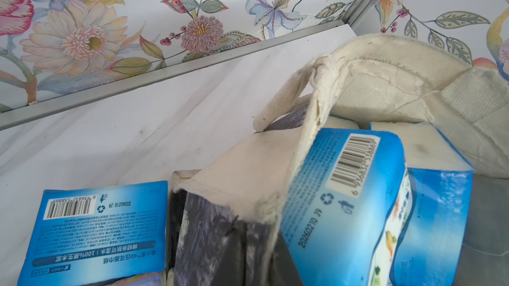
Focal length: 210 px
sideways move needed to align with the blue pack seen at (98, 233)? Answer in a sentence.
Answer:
To line the gripper up with the blue pack seen at (98, 233), it needs to move 174 mm left.
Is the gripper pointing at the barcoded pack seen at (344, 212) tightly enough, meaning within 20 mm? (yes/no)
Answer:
No.
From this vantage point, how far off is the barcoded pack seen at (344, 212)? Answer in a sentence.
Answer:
The distance from the camera to the barcoded pack seen at (344, 212) is 110 mm.
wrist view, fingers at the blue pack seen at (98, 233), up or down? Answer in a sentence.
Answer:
Aiming the end effector at the blue pack seen at (98, 233) requires, in the camera image, a move down.
